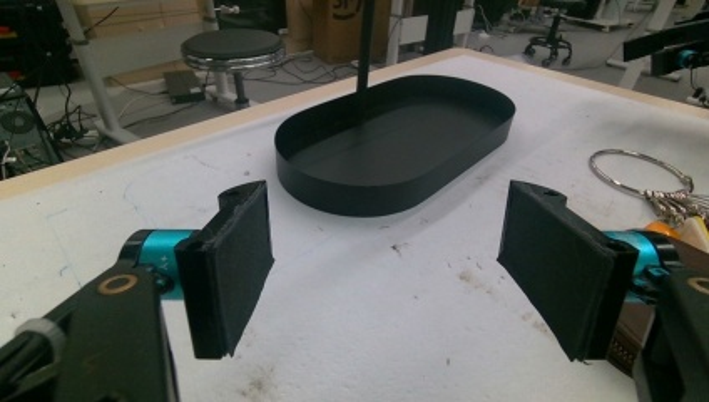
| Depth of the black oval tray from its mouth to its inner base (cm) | 3cm |
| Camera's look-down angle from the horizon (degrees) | 37° |
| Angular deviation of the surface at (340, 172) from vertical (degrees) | 89° |
